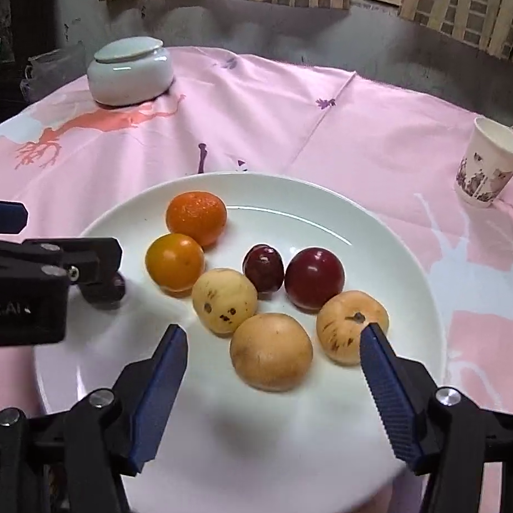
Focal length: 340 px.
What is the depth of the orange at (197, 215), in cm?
24.9
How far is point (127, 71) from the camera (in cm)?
40.7
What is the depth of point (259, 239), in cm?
26.6
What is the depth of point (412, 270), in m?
0.23
